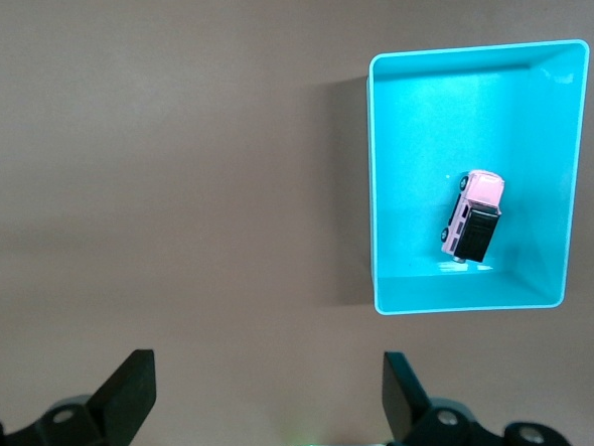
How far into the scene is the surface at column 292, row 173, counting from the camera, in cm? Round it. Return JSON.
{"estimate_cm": 52}
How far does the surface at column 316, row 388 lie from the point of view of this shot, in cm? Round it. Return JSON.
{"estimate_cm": 60}
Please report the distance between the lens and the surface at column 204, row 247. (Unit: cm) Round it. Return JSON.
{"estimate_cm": 56}
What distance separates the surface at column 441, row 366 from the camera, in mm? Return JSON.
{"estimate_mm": 582}
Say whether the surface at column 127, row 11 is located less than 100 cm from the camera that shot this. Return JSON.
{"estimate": true}
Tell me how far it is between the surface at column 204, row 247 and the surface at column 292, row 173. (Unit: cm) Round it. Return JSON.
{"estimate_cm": 16}
